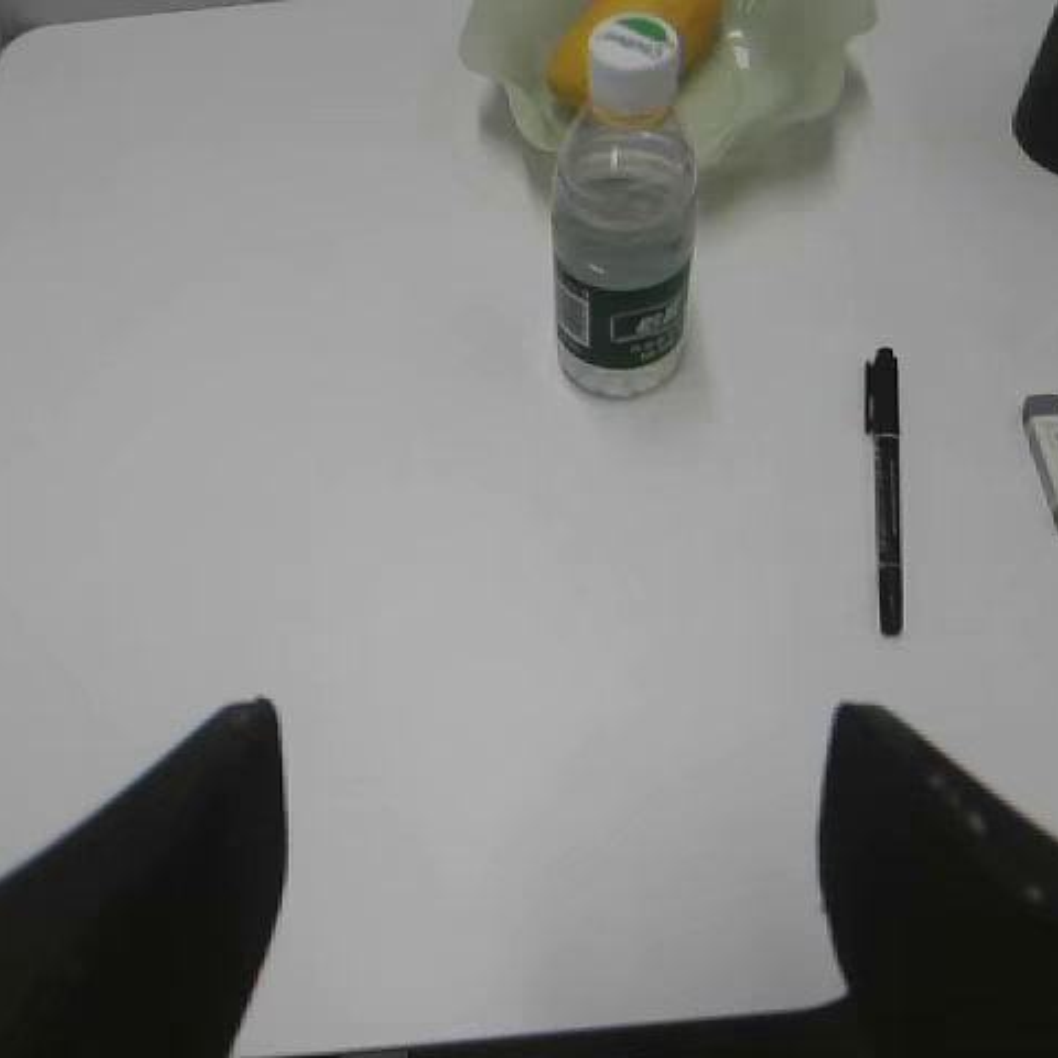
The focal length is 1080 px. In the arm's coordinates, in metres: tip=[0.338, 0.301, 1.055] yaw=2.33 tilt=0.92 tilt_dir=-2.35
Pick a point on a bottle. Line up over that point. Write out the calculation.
Bottle: pixel (627, 177)
Where the gripper would land: (569, 1047)
Offset right in the image ≈ 0.026 m
Offset up in the image ≈ 0.280 m
Image right, in the arm's axes = (cos(yaw), sin(yaw)) = (cos(2.33), sin(2.33)) = (-0.688, 0.725)
Image up, in the arm's axes = (-sin(yaw), cos(yaw)) = (-0.725, -0.688)
Move = offset right · image right + offset up · image up = 0.026 · (-0.688, 0.725) + 0.280 · (-0.725, -0.688) = (-0.221, -0.174) m
Target = tip + move = (0.338, 0.301) + (-0.221, -0.174) = (0.117, 0.127) m
Distance to move = √((-0.221)² + (-0.174)²) = 0.281 m
Lined up before moving (within 0.02 m)? 0.281 ≥ 0.02, so no
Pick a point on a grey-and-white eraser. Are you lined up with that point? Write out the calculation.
Grey-and-white eraser: pixel (1054, 441)
Where the gripper would land: (569, 1047)
Offset right in the image ≈ 0.209 m
Offset up in the image ≈ 0.230 m
Image right, in the arm's axes = (cos(yaw), sin(yaw)) = (cos(2.33), sin(2.33)) = (-0.688, 0.725)
Image up, in the arm's axes = (-sin(yaw), cos(yaw)) = (-0.725, -0.688)
Move = offset right · image right + offset up · image up = 0.209 · (-0.688, 0.725) + 0.230 · (-0.725, -0.688) = (-0.311, -0.007) m
Target = tip + move = (0.338, 0.301) + (-0.311, -0.007) = (0.027, 0.294) m
Distance to move = √((-0.311)² + (-0.007)²) = 0.311 m
Lined up (within 0.02 m)? 0.311 ≥ 0.02, so no
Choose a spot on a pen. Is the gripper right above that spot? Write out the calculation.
Pen: pixel (882, 373)
Where the gripper would land: (569, 1047)
Offset right in the image ≈ 0.144 m
Offset up in the image ≈ 0.271 m
Image right, in the arm's axes = (cos(yaw), sin(yaw)) = (cos(2.33), sin(2.33)) = (-0.688, 0.725)
Image up, in the arm's axes = (-sin(yaw), cos(yaw)) = (-0.725, -0.688)
Move = offset right · image right + offset up · image up = 0.144 · (-0.688, 0.725) + 0.271 · (-0.725, -0.688) = (-0.296, -0.082) m
Target = tip + move = (0.338, 0.301) + (-0.296, -0.082) = (0.042, 0.219) m
Distance to move = √((-0.296)² + (-0.082)²) = 0.307 m
Lined up (within 0.02 m)? 0.307 ≥ 0.02, so no
